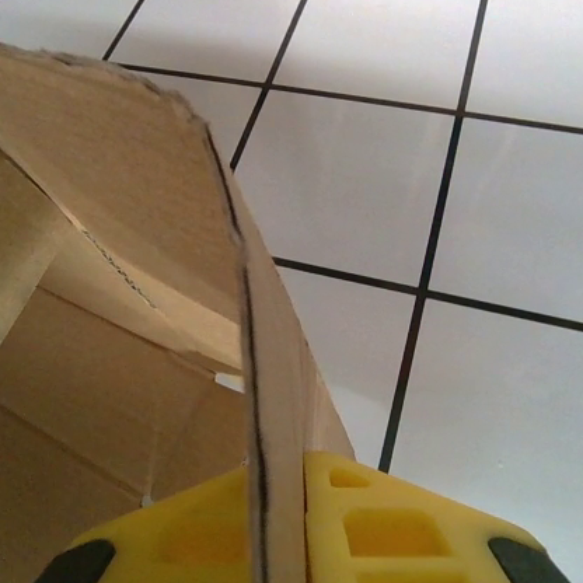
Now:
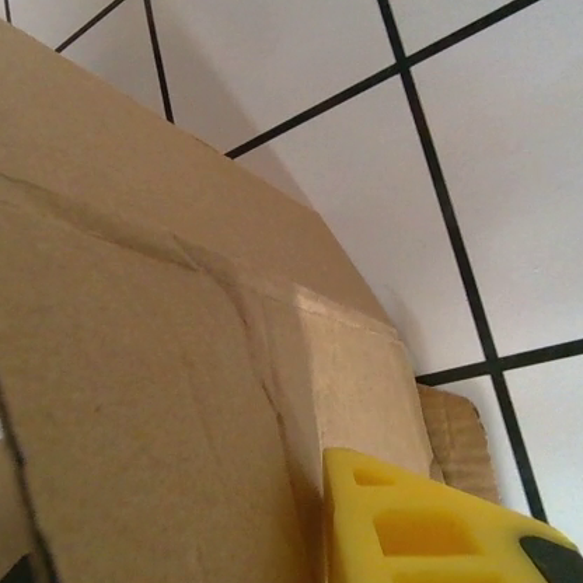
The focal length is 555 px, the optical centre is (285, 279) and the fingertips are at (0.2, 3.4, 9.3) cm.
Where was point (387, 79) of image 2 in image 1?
[406, 293]
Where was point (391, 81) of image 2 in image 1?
[407, 297]
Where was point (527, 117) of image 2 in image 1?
[484, 386]
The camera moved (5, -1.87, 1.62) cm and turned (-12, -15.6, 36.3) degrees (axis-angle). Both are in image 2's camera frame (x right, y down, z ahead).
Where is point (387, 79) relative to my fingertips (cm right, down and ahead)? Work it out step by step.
Same point in image 1: (406, 293)
Lens distortion: small
Without the rotation = (406, 293) rotated by (12, 15.6, -36.3) degrees = (519, 42)
Shift in x = 519 - 387 = 132 px
Pixels from centre = 519 - 285 = 234 px
Depth = (focal length * move right - pixels from centre * move ahead) / shift = (555 * 5 - 234 * 1.62) / 132 = (2775 - 379.08) / 132 = 2395.92 / 132 = 18.2 cm
Right of the camera = (x - centre x) * depth / focal length = (387 - 285) * 18.2 / 555 = 3.3 cm
Down from the camera = (y - centre y) * depth / focal length = (79 - 279) * 18.2 / 555 = -6.6 cm
Offset = (right, down, depth) - fingertips = (3.3, -6.6, 18.2) - (0.2, 3.4, 9.3) = (3.1, -10.0, 8.9) cm
Between the fingers? no
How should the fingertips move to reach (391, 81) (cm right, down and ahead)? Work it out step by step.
Same point in image 1: (407, 297)
Lens distortion: small
Without the rotation = (407, 297) rotated by (12, 15.6, -36.3) degrees = (522, 45)
Shift in x = 522 - 391 = 131 px
Pixels from centre = 522 - 285 = 237 px
Depth = (focal length * move right - pixels from centre * move ahead) / shift = (555 * 5 - 237 * 1.62) / 131 = (2775 - 383.94) / 131 = 2391.06 / 131 = 18.3 cm
Right of the camera = (x - centre x) * depth / focal length = (391 - 285) * 18.3 / 555 = 3.5 cm
Down from the camera = (y - centre y) * depth / focal length = (81 - 279) * 18.3 / 555 = -6.5 cm
Offset = (right, down, depth) - fingertips = (3.5, -6.5, 18.3) - (0.2, 3.4, 9.3) = (3.3, -9.9, 9.0) cm
Between the fingers? no
